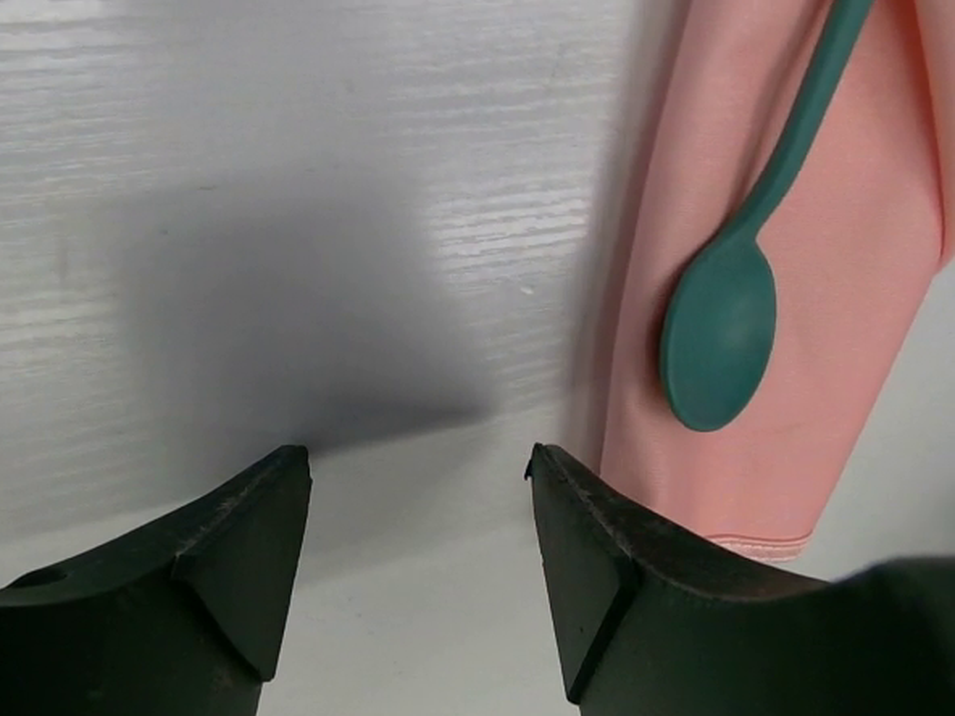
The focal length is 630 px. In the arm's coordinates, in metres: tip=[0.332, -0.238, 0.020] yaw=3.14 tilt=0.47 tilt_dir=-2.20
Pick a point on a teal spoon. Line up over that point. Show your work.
Teal spoon: pixel (720, 320)
Where the gripper would land: (408, 433)
Error right in the image ≈ 0.069 m
Error up in the image ≈ 0.029 m
Image right, in the arm's axes = (cos(yaw), sin(yaw)) = (cos(3.14), sin(3.14)) = (-1.000, 0.002)
Image up, in the arm's axes = (-sin(yaw), cos(yaw)) = (-0.002, -1.000)
Move = error right × image right + error up × image up = 0.069 × (-1.000, 0.002) + 0.029 × (-0.002, -1.000) = (-0.069, -0.029) m
Target = tip + move = (0.332, -0.238) + (-0.069, -0.029) = (0.263, -0.267) m
Distance to move = √((-0.069)² + (-0.029)²) = 0.075 m
Lined up already (within 0.02 m)? 0.075 ≥ 0.02, so no
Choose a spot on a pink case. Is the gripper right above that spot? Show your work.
Pink case: pixel (855, 247)
Where the gripper would land: (408, 433)
Error right in the image ≈ 0.114 m
Error up in the image ≈ 0.039 m
Image right, in the arm's axes = (cos(yaw), sin(yaw)) = (cos(3.14), sin(3.14)) = (-1.000, 0.002)
Image up, in the arm's axes = (-sin(yaw), cos(yaw)) = (-0.002, -1.000)
Move = error right × image right + error up × image up = 0.114 × (-1.000, 0.002) + 0.039 × (-0.002, -1.000) = (-0.114, -0.039) m
Target = tip + move = (0.332, -0.238) + (-0.114, -0.039) = (0.218, -0.277) m
Distance to move = √((-0.114)² + (-0.039)²) = 0.120 m
Lined up (within 0.02 m)? 0.120 ≥ 0.02, so no
